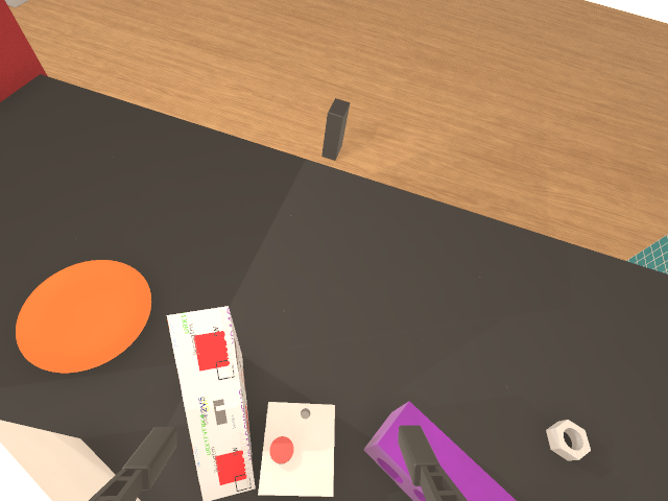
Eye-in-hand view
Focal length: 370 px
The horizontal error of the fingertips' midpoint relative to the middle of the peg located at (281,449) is 0.013 m.
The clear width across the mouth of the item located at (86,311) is 0.149 m.
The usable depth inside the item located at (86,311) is 0.009 m.
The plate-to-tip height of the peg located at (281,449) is 0.007 m.
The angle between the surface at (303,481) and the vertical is 90 degrees.
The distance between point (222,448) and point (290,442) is 0.069 m.
